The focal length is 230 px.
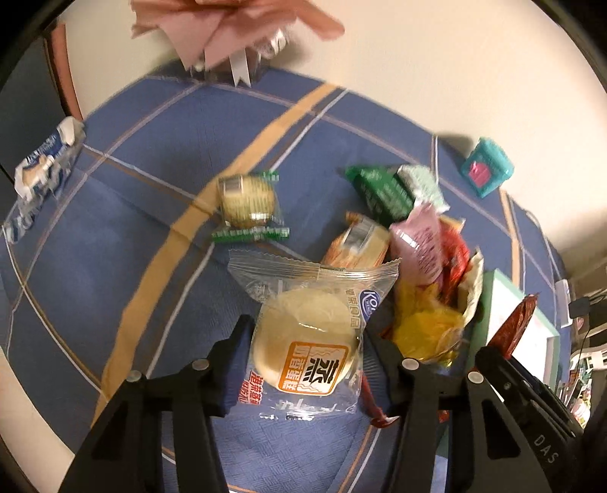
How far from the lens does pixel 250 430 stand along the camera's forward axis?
14.3 centimetres

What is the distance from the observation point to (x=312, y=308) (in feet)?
0.359

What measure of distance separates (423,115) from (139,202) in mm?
492

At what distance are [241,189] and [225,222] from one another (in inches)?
1.34

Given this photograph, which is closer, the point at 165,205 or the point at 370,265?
the point at 370,265

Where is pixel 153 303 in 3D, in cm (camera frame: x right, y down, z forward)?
(-12.6, 3.6, 16.6)

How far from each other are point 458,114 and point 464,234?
262 millimetres

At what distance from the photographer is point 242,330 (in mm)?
98

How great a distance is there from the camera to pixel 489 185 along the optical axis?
292mm

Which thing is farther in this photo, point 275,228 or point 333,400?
point 275,228

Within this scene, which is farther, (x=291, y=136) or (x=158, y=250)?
(x=291, y=136)

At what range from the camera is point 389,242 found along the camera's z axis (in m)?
0.190

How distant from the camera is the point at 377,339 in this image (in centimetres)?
9.3

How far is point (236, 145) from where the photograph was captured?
24.8 centimetres

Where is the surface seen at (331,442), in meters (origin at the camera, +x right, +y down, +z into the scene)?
(0.024, 0.151, 0.148)

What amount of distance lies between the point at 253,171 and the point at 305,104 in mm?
176

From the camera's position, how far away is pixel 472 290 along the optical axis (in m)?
0.183
